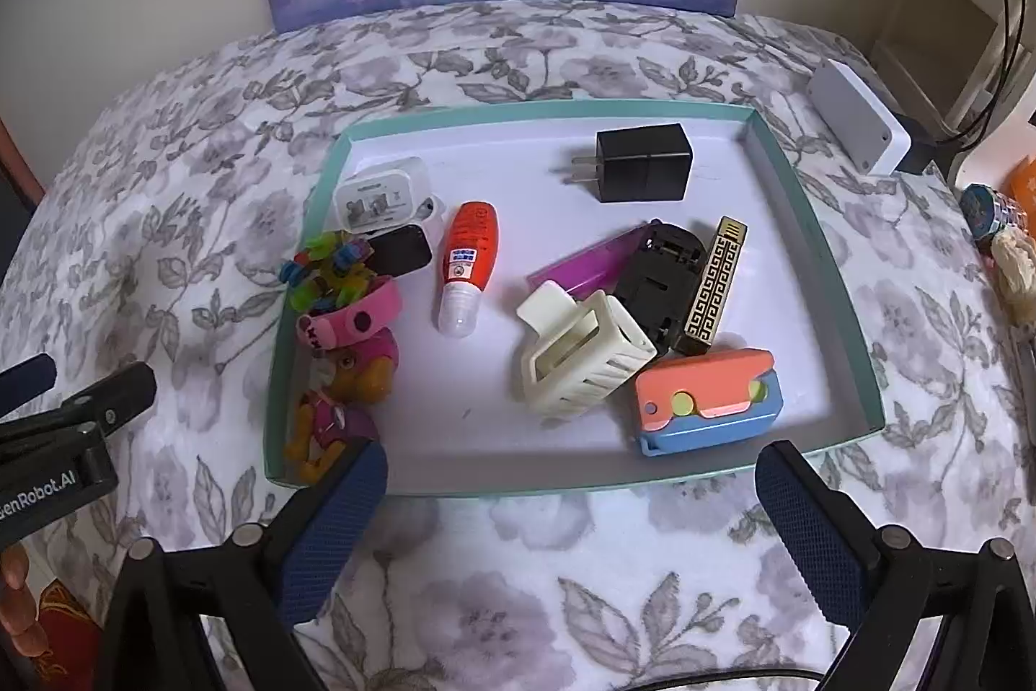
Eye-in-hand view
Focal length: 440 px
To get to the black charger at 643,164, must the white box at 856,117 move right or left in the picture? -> left
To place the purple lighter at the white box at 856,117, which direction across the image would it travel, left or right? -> right
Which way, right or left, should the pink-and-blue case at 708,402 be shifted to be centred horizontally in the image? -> left
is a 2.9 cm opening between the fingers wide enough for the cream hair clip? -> nope
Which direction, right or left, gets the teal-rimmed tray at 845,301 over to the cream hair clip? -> left
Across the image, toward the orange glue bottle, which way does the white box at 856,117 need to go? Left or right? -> left
